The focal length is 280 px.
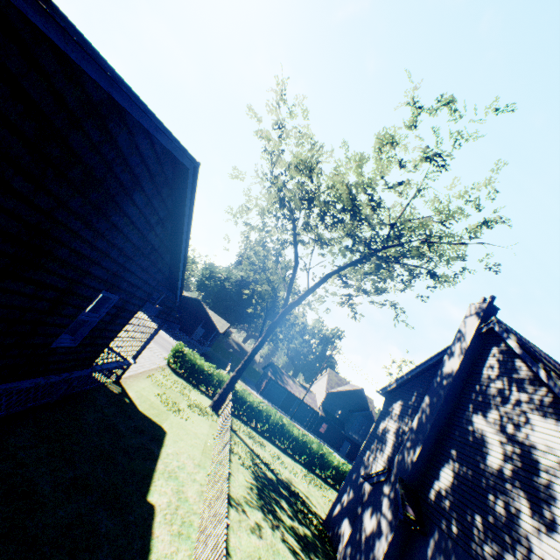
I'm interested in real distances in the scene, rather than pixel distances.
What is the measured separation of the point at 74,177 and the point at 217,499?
8199 millimetres

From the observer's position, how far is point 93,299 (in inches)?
258

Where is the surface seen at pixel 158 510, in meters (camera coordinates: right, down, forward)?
(-3.06, 5.82, 7.06)

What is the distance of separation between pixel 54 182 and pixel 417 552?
13.3 meters

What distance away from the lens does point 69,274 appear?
17.3 ft

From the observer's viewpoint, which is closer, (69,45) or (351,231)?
(69,45)

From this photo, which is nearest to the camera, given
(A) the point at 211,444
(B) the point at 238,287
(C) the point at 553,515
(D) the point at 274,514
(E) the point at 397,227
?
(C) the point at 553,515

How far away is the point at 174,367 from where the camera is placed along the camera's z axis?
22875 millimetres

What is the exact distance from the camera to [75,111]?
3.45 meters

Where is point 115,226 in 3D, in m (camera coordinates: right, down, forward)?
(-3.25, -1.07, 5.55)

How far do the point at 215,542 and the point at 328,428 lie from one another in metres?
48.4

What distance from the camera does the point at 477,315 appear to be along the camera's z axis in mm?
12359

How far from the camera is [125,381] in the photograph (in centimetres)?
1341

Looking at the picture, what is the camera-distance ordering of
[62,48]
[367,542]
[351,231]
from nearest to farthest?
[62,48] → [367,542] → [351,231]

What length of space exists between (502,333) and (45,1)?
1412 cm

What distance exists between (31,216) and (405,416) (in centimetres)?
1505

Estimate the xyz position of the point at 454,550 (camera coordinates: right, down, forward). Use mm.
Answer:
(4970, 7711, 7973)

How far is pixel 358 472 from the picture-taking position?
534 inches

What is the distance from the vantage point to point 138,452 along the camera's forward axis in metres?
8.76

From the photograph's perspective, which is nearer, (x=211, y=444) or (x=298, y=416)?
(x=211, y=444)

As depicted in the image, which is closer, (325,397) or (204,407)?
(204,407)

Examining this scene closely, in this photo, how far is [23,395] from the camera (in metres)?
6.72

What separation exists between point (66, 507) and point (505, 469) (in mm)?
11119
